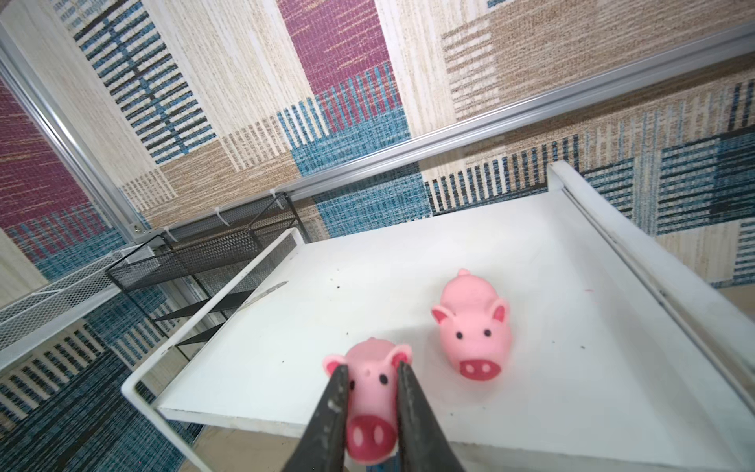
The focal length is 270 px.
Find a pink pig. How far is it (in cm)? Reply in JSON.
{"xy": [470, 313], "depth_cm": 11.5}
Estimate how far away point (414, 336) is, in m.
0.15
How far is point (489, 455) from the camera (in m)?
0.10
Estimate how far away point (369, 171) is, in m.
0.43
